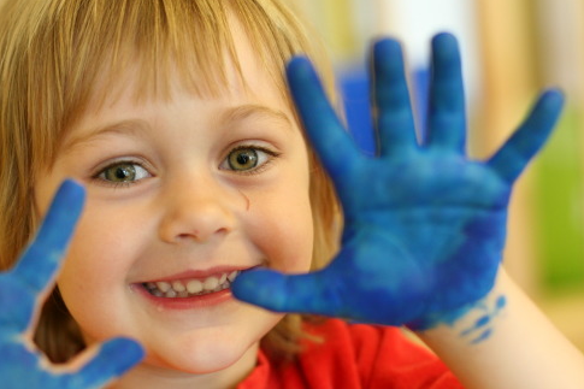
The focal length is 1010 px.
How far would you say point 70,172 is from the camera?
0.76 meters

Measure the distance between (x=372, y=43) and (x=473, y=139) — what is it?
1869 mm

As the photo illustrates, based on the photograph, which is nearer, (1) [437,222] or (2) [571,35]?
(1) [437,222]

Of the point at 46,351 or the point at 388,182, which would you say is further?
the point at 46,351

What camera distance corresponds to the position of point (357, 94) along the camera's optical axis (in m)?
2.06

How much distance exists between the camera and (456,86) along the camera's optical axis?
23.8 inches

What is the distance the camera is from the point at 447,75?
60 cm

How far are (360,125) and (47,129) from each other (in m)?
1.25

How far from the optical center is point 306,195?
814 mm

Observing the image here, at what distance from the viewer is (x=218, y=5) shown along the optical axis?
31.1 inches

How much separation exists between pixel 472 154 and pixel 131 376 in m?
1.74

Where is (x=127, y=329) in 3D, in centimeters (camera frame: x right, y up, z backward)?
(-12, -10, -75)

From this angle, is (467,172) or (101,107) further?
(101,107)

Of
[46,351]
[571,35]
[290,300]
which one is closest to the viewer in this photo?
[290,300]

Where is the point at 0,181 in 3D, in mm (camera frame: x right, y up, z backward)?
(-243, 11, -838)

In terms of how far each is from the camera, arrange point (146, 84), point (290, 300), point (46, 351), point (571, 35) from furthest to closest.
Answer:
point (571, 35)
point (46, 351)
point (146, 84)
point (290, 300)

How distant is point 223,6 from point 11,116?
0.63 ft

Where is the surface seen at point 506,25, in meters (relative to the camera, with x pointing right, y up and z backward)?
(0.48, 0.38, -2.33)

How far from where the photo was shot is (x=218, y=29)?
2.53ft

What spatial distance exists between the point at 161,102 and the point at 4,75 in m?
0.17

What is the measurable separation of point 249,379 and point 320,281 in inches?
10.7

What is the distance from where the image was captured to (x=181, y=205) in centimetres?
72

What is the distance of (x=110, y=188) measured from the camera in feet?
2.46
